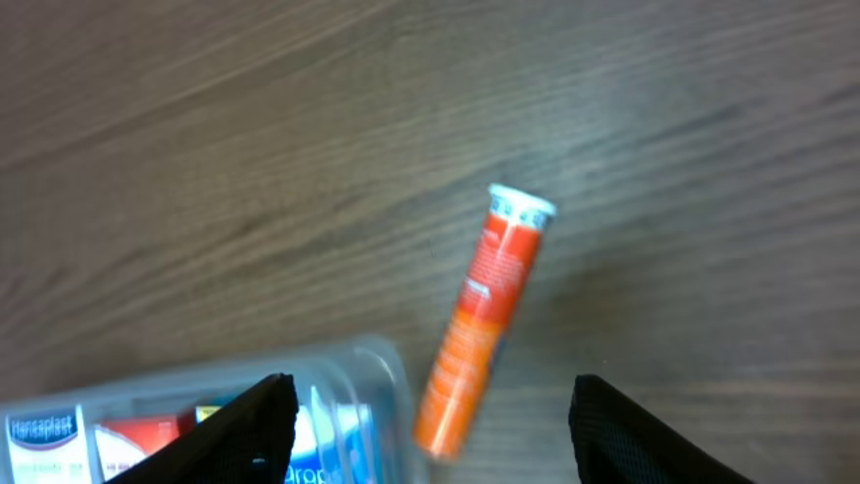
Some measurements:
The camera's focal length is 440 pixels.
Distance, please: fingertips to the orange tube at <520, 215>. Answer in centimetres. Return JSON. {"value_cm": 12.0}
